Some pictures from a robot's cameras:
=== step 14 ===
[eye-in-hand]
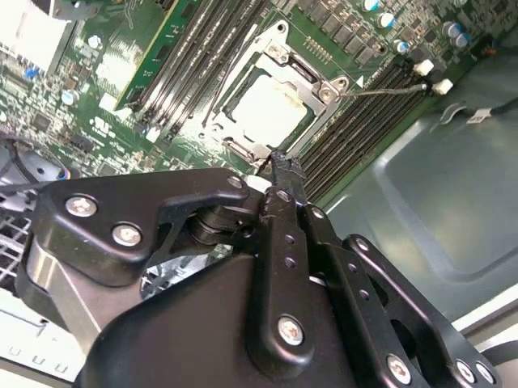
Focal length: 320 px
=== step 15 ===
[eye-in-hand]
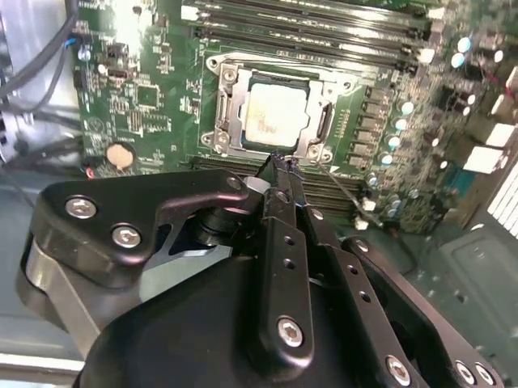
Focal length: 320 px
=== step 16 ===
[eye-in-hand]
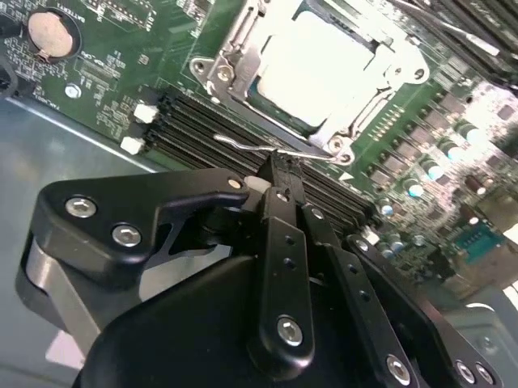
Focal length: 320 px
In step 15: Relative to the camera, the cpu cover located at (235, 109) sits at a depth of 22.7cm.
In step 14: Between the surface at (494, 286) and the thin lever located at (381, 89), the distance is 14.4cm.
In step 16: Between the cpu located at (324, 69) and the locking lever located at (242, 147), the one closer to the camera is the cpu.
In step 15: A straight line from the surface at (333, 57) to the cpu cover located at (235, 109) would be 7.4cm long.
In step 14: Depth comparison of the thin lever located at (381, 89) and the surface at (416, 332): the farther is the thin lever located at (381, 89).
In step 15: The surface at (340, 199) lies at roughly 27.1cm from the camera.
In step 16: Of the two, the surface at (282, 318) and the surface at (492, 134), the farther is the surface at (492, 134).
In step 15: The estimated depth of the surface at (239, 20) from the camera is 20.3cm.
